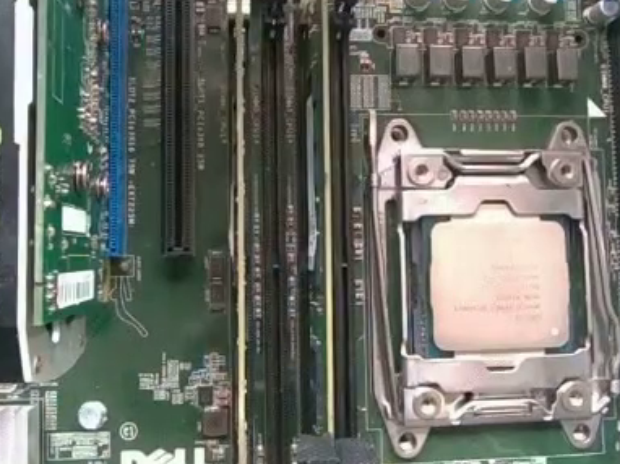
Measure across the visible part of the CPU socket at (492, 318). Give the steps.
True size ≈ 8.3 cm
Edge pixels: (485, 150), (497, 423)
Size in the image = √((497 - 485)² + (423 - 150)²) = 273 px
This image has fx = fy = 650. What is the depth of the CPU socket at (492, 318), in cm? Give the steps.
Depth = focal length × true size / size in the image = 650 × 8.3 / 273 = 19.8 cm
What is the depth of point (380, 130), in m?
0.201
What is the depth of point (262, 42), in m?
0.195
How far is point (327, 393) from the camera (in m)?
0.191
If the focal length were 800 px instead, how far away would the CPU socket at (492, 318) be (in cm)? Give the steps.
Depth = focal length × true size / size in the image = 800 × 8.3 / 273 = 24.3 cm
